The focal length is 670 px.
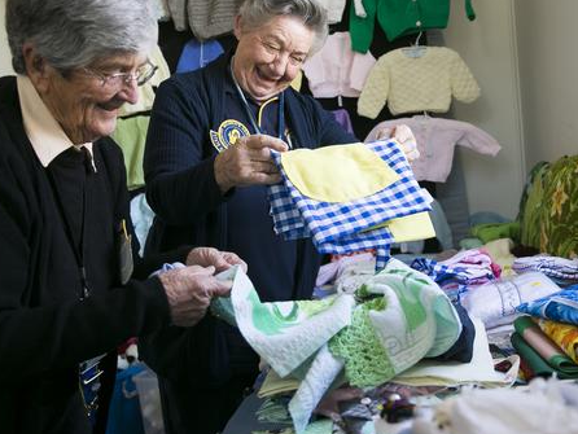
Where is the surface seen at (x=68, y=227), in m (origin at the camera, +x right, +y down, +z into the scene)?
(-0.41, 0.02, 1.27)

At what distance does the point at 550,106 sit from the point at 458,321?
2413mm

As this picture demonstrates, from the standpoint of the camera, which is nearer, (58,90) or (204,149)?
(58,90)

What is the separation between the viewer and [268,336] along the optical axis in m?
1.22

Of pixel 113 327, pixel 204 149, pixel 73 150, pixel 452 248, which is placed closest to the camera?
pixel 113 327

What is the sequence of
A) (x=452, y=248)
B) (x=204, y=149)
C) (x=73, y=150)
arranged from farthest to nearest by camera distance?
(x=452, y=248), (x=204, y=149), (x=73, y=150)

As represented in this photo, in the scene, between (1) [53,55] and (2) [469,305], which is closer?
(1) [53,55]

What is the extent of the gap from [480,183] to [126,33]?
3137 millimetres

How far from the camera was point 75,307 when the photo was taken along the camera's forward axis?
1076 mm

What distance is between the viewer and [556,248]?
253 centimetres

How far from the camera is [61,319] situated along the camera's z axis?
1.05 meters

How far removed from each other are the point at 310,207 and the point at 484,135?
2.47 m

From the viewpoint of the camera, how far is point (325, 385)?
46.6 inches

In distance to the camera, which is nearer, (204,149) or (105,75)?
(105,75)

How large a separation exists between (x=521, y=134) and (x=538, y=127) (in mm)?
336

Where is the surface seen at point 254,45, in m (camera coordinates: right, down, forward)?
(-0.09, -0.43, 1.71)

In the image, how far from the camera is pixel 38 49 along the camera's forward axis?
1.16 m

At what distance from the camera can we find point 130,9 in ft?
3.81

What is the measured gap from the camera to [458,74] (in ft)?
11.9

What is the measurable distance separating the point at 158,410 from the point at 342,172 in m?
1.61

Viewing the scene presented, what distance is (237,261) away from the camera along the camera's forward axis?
4.67 feet

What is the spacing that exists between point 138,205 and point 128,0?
8.20 feet

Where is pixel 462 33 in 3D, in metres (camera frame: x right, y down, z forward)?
(1.02, -1.09, 3.91)
